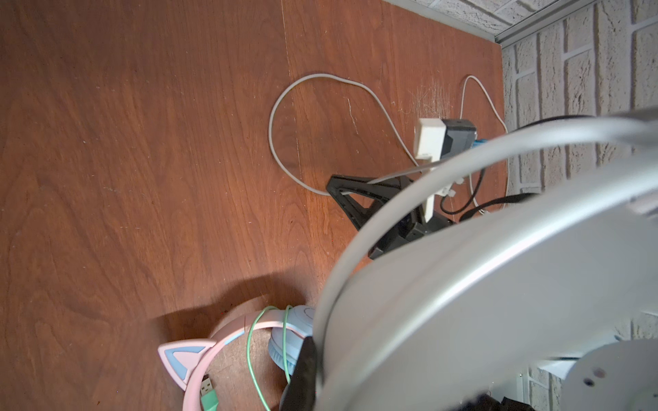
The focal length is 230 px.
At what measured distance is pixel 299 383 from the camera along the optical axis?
72 millimetres

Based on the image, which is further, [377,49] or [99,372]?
[377,49]

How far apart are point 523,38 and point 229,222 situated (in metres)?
0.818

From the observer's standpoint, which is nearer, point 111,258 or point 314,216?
point 111,258

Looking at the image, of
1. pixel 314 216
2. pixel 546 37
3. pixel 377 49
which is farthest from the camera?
pixel 546 37

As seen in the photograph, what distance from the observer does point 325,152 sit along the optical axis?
1.119 feet

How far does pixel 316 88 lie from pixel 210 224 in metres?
0.225

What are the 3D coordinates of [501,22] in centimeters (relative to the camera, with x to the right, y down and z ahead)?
(43.0, -42.7, 55.9)

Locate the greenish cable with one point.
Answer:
(248,353)

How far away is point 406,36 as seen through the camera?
421 millimetres

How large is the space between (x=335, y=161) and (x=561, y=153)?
0.575 m

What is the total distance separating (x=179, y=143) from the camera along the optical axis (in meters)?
0.252

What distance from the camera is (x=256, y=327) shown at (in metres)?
0.250

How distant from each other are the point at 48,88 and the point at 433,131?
347 millimetres

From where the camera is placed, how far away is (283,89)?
30.9 cm

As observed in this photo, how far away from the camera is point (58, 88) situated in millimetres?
207

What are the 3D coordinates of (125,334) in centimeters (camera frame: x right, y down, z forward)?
(-20.0, 11.5, 23.3)

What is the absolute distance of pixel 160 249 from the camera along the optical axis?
0.806ft
